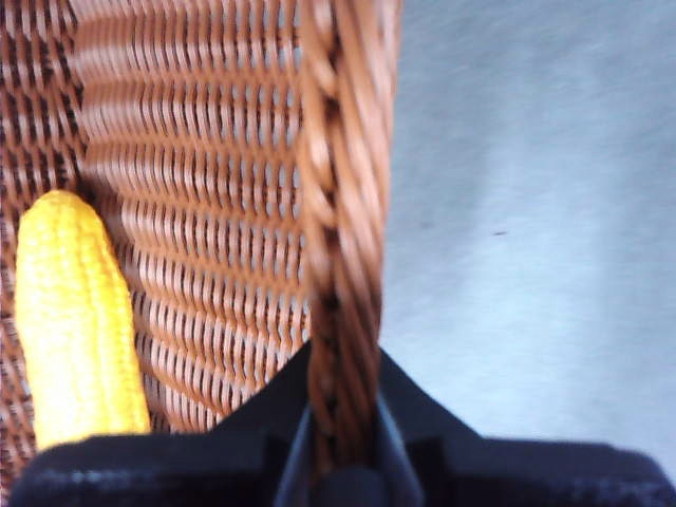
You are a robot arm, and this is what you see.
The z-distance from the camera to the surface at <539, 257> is 0.35 m.
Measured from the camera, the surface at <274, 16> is 0.17 m away.
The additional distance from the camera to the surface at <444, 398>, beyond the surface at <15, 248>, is 0.13 m.
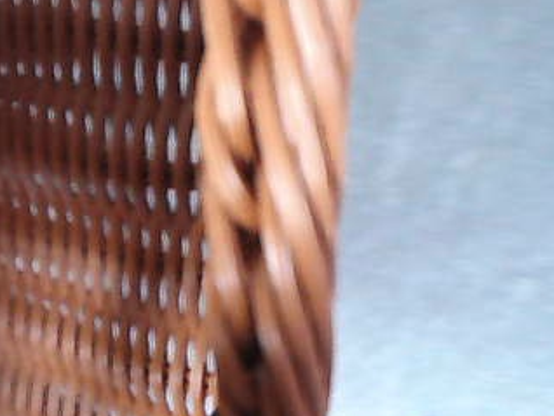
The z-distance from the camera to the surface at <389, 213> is 0.32 m.
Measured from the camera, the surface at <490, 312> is 0.32 m away.
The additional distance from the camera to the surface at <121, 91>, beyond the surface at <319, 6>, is 0.10 m.
